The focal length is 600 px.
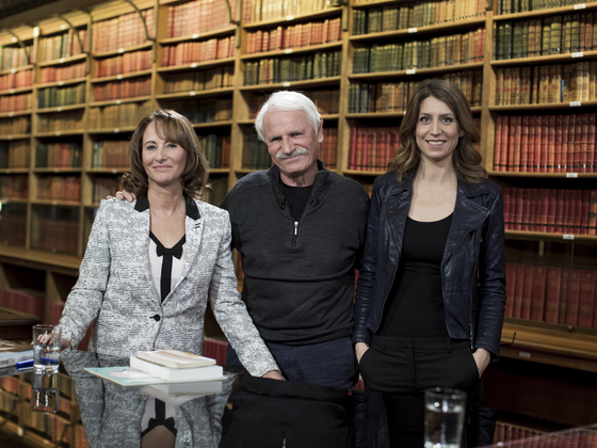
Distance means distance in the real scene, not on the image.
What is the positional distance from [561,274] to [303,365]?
5.94 ft

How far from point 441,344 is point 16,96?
20.5ft

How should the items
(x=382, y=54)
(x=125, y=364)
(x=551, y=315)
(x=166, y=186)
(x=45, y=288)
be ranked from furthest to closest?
(x=45, y=288), (x=382, y=54), (x=551, y=315), (x=166, y=186), (x=125, y=364)

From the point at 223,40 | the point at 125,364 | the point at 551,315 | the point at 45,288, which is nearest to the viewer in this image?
the point at 125,364

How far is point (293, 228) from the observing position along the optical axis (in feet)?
6.10

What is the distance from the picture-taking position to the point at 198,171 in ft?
6.57

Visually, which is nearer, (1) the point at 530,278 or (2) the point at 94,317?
(2) the point at 94,317

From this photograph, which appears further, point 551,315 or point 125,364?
point 551,315

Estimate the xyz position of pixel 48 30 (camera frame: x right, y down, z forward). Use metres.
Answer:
(-2.59, -2.01, 6.23)

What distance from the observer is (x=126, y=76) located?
5291 mm

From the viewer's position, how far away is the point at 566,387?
3.13 meters

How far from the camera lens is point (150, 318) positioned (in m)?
1.76

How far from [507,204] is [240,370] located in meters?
2.18

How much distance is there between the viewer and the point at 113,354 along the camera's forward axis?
5.79ft

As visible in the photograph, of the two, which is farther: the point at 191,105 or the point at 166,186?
the point at 191,105

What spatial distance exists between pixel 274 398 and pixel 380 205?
30.4 inches

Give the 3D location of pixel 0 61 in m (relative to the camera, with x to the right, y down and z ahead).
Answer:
(-3.37, -1.84, 6.80)

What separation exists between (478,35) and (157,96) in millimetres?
2725

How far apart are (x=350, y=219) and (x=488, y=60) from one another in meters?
1.85

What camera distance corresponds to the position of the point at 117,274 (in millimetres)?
1780

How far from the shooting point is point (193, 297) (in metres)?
1.81

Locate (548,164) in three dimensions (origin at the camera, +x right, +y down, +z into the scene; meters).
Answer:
(1.32, -0.31, 3.16)

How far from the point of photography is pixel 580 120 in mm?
3069
